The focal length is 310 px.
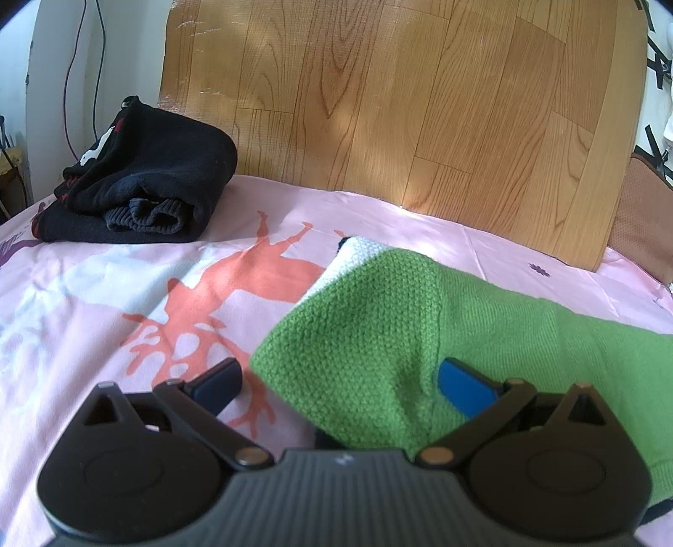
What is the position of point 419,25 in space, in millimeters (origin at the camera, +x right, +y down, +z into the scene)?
(98, -340, 286)

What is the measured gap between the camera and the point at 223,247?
23.7cm

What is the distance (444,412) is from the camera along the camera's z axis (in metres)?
0.126

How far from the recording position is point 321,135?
39.2cm

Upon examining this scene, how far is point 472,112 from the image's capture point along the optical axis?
351 millimetres

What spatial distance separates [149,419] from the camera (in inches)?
3.12

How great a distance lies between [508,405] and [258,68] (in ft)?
1.505

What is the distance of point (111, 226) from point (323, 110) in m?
0.303

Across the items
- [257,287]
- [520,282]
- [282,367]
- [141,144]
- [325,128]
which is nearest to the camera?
[282,367]

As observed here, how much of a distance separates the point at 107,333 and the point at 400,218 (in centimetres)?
33.5

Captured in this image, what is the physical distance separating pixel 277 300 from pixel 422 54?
36.1 centimetres

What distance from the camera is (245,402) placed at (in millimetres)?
138

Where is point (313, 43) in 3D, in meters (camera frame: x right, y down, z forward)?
(-0.040, -0.323, 0.317)

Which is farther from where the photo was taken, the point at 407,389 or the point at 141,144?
the point at 141,144

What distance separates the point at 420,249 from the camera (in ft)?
1.036

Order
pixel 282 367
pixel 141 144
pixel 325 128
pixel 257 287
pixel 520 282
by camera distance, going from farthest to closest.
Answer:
pixel 325 128, pixel 520 282, pixel 141 144, pixel 257 287, pixel 282 367

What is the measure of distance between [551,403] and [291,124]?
1.407 ft

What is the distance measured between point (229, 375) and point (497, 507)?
0.362 feet

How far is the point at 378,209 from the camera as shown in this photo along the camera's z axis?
1.276ft

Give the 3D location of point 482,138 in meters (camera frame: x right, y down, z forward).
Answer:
(0.192, -0.210, 0.367)

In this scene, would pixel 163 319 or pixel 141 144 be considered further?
pixel 141 144

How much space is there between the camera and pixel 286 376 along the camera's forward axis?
0.119 m

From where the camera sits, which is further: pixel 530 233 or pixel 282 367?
pixel 530 233
